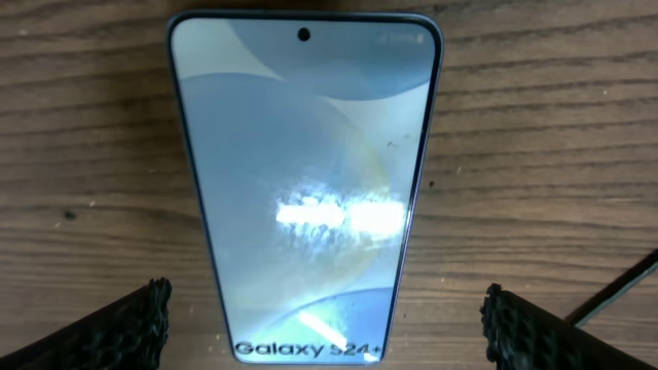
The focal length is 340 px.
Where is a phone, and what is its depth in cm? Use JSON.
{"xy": [306, 85], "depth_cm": 9.1}
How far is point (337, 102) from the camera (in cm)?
9.4
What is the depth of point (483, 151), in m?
0.116
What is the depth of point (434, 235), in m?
0.136
